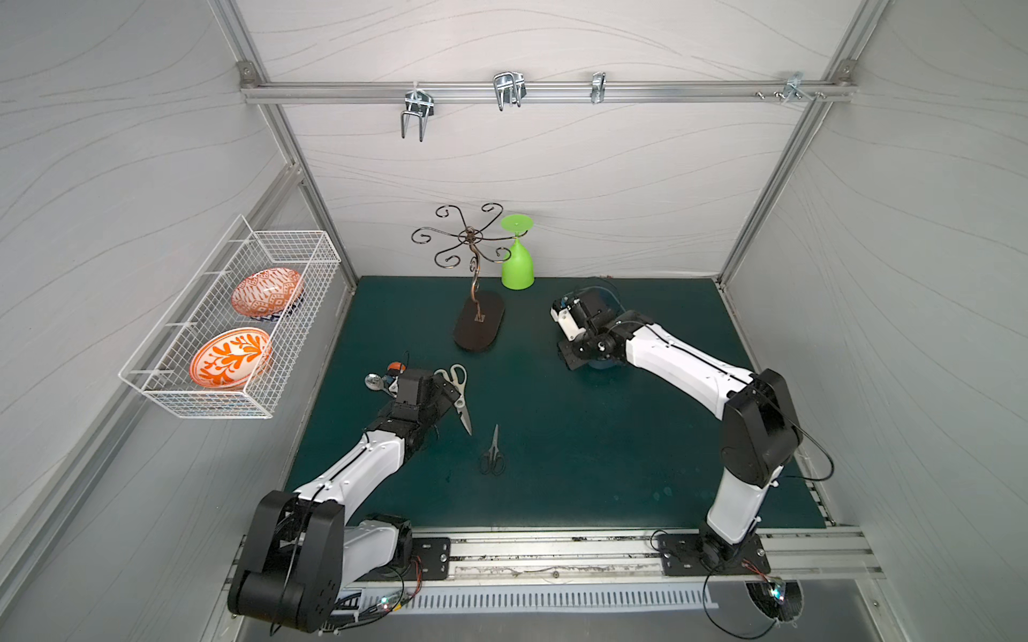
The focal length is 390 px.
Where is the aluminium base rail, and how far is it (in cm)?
(479, 557), 76.4 cm
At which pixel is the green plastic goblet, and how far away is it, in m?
(516, 265), 0.945 m
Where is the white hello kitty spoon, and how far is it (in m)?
(375, 383), 0.982 m
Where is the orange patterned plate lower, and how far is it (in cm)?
(243, 354), 65.3 cm
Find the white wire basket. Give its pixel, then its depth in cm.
(241, 322), 71.9 cm
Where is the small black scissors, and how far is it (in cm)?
(491, 460), 87.2 cm
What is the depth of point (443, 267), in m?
0.800
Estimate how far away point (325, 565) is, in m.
0.412
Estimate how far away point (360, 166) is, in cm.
97.1
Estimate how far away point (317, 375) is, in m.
1.071
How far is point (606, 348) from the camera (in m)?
0.648
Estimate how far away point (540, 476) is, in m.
0.862
